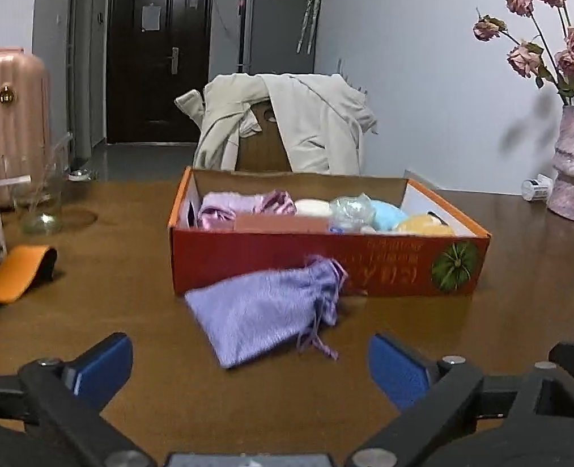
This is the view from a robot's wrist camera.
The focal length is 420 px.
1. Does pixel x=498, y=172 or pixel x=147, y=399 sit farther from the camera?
Pixel x=498, y=172
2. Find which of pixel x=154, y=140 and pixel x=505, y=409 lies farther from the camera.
Pixel x=154, y=140
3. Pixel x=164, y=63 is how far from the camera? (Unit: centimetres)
Around 436.1 cm
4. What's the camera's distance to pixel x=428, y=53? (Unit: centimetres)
Around 152.0 cm
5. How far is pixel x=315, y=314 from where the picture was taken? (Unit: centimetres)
Around 34.9 cm
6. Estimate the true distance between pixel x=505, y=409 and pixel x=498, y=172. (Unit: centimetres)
Around 124.9 cm
